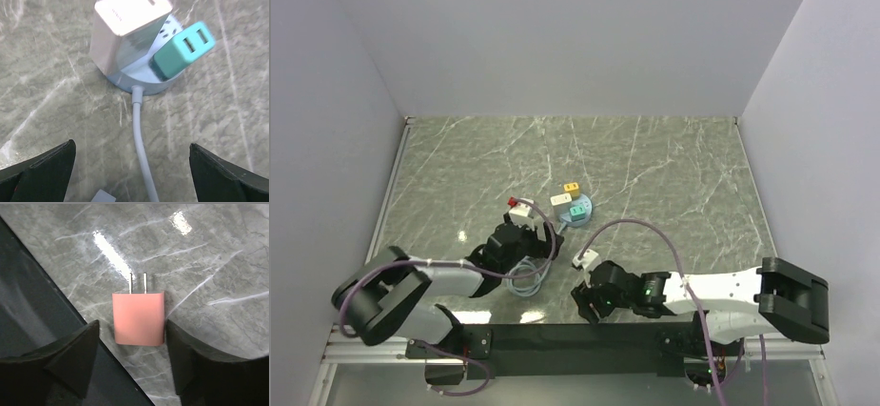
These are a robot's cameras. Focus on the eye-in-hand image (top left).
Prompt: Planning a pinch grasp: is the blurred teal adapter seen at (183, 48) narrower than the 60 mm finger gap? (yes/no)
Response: Yes

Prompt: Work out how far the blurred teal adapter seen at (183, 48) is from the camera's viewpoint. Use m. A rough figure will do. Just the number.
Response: 0.15

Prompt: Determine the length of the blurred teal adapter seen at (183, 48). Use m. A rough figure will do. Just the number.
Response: 0.05

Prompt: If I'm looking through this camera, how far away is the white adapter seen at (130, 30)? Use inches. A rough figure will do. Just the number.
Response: 5

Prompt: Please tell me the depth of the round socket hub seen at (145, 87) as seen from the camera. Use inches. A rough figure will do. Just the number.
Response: 8

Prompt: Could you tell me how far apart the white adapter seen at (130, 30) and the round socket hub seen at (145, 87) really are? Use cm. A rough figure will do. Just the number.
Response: 7

